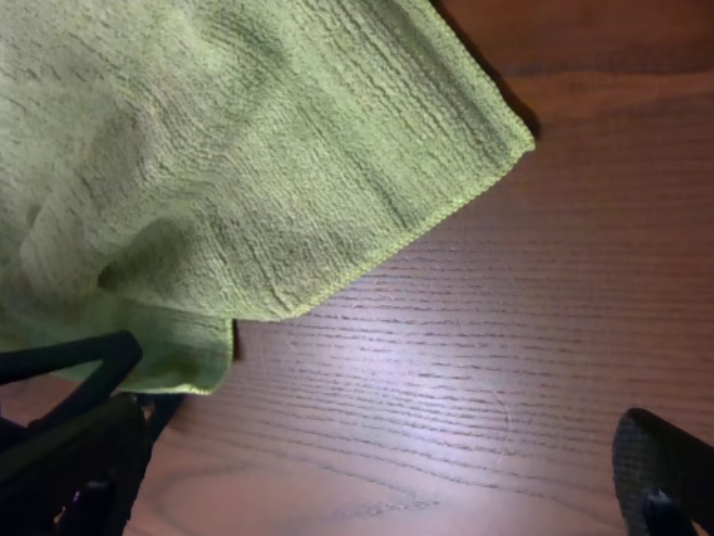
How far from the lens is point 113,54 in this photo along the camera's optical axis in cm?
22.6

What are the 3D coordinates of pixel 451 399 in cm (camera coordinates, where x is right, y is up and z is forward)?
(4.3, -6.0, 21.7)

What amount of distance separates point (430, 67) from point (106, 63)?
15.5 cm

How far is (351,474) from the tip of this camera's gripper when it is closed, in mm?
172

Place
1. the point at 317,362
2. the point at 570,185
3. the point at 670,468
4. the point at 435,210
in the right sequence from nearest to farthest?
the point at 670,468, the point at 570,185, the point at 435,210, the point at 317,362

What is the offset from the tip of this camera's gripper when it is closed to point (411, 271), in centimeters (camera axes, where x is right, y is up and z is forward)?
(1.9, 3.3, 11.1)

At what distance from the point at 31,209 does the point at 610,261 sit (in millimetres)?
294

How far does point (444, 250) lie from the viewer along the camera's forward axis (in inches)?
7.79

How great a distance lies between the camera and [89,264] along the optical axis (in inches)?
10.22

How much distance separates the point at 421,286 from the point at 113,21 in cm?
18.2

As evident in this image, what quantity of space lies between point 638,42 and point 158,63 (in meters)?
0.19

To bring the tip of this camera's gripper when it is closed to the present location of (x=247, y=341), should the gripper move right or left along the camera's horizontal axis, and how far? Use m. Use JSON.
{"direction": "left", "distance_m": 0.059}

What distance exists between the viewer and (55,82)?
242 mm

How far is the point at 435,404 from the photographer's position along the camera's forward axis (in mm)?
221

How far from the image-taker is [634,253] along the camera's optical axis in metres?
0.17

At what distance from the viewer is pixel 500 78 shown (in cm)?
17.1

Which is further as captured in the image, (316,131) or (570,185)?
(316,131)

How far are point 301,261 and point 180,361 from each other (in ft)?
0.32

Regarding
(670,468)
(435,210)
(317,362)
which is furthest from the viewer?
(317,362)

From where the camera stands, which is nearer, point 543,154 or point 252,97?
point 543,154

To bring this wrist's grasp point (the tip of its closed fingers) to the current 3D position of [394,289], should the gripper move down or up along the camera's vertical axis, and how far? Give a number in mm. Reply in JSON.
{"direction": "up", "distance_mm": 25}

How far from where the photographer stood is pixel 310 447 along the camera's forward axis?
25.6cm

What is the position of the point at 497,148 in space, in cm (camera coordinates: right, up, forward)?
(5.2, 4.4, 17.6)

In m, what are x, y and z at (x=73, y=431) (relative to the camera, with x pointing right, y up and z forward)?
(-0.047, -0.027, 0.081)

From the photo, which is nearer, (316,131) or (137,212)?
(316,131)

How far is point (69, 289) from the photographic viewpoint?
26.6cm
